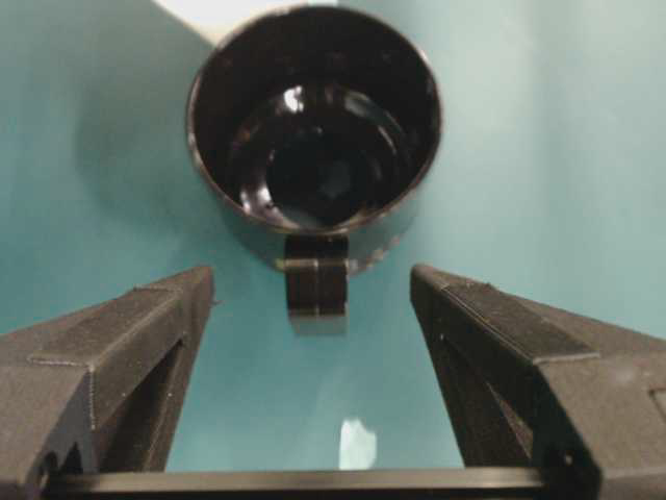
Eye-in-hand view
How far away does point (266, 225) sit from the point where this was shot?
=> ~0.177m
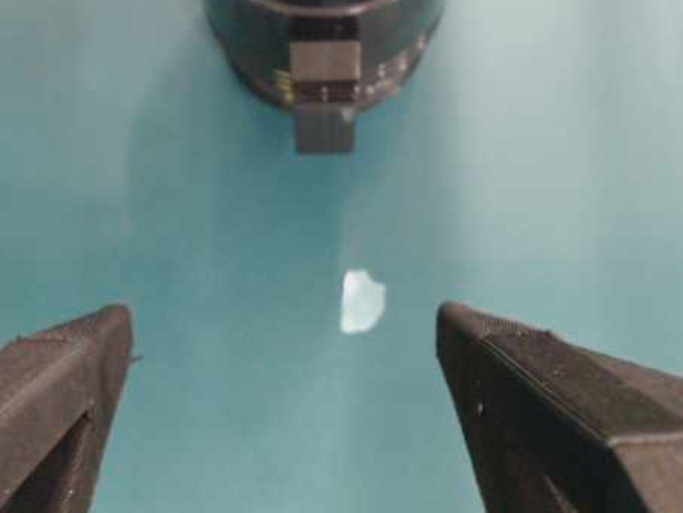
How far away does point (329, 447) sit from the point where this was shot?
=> ~0.265m
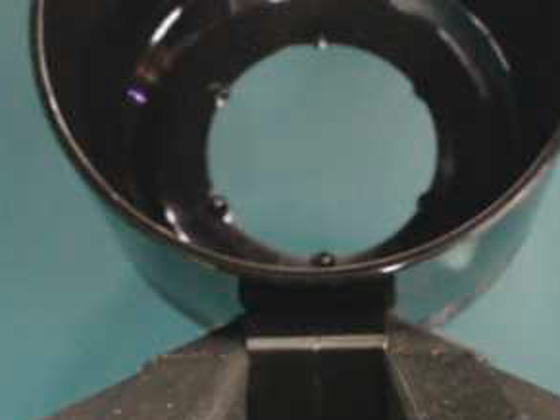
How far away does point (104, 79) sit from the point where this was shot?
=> ~0.178m
